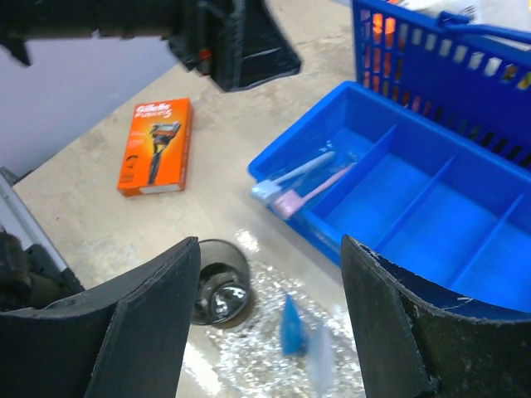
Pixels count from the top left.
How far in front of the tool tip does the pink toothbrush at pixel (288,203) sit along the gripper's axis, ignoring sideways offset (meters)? Approximately 0.135 meters.
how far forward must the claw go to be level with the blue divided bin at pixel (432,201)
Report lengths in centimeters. Approximately 19.6 centimeters.
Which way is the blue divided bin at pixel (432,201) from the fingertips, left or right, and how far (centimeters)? Right by 21.3 centimeters.
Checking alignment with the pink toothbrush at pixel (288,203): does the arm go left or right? Right.
